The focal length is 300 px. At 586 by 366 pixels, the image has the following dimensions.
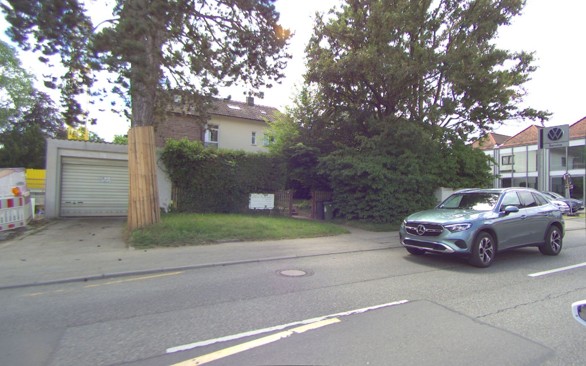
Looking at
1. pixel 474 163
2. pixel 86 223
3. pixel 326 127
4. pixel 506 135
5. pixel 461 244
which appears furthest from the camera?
pixel 506 135

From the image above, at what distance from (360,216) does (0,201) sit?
12.0m

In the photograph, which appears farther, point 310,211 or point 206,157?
point 310,211

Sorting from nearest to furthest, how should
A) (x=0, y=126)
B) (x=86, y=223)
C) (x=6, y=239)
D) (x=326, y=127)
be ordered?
(x=6, y=239), (x=86, y=223), (x=326, y=127), (x=0, y=126)

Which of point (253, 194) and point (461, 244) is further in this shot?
point (253, 194)

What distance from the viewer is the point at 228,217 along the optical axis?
11.2 metres

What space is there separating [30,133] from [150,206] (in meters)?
73.8

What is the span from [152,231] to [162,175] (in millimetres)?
5629

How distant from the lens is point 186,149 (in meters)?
13.0

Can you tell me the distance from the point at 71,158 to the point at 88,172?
0.77 m

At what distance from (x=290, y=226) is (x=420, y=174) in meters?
5.60

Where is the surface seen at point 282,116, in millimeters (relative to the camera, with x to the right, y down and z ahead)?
(-662, -3507, 16068)

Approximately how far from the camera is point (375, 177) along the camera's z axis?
39.6 ft

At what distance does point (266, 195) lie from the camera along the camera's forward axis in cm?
1515

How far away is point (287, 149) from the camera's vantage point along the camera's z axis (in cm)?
1611

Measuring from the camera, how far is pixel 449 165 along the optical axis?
43.4ft

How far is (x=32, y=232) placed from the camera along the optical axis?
28.9 ft

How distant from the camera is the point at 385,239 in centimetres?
929

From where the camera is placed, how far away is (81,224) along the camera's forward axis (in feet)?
33.8

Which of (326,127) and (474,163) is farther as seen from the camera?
(326,127)

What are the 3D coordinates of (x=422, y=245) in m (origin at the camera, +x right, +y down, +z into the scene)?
(3.20, 1.47, 7.57)

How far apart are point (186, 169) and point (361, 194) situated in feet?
25.8

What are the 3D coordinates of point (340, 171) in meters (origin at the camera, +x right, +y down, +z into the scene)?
(1.93, -0.58, 12.84)
